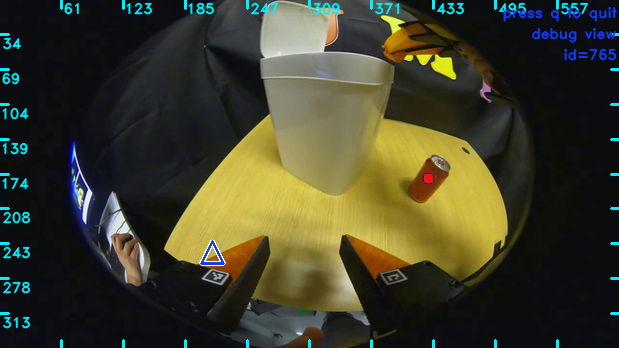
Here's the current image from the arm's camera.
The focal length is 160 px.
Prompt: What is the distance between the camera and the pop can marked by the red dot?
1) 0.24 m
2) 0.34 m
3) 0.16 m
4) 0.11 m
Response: 1

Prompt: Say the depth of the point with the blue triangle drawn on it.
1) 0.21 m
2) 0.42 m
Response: 1

